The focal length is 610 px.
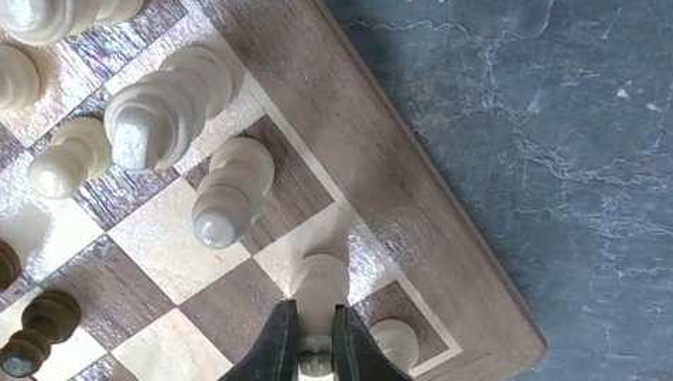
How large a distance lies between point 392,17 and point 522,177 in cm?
6.4

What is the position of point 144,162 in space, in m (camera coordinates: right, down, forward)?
(-0.034, -0.005, 0.110)

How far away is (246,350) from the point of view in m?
0.189

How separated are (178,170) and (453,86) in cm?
8.3

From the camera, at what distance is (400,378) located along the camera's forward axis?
0.311 feet

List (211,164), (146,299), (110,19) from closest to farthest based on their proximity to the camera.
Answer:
(110,19) < (211,164) < (146,299)

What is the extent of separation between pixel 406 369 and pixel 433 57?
91mm

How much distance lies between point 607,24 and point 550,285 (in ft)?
0.279

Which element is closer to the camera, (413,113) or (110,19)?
(110,19)

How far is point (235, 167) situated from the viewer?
148mm

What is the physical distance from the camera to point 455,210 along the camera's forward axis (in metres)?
0.172

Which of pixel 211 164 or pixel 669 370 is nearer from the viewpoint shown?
pixel 211 164

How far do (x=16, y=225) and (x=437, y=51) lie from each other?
0.131m

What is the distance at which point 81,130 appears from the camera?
0.156 m

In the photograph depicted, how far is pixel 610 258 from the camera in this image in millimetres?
203

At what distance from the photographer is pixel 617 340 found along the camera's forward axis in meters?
0.216

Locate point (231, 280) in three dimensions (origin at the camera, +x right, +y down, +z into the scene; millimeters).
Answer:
(-31, 27, 180)

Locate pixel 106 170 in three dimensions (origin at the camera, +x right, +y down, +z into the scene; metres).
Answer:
(-0.061, -0.005, 0.160)

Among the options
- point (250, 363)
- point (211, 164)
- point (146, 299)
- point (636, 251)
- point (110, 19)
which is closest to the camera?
point (250, 363)

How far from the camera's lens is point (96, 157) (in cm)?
15.5

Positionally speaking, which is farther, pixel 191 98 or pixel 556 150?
pixel 556 150

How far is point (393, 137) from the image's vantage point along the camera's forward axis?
164 mm

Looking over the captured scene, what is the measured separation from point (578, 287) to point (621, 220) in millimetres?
27
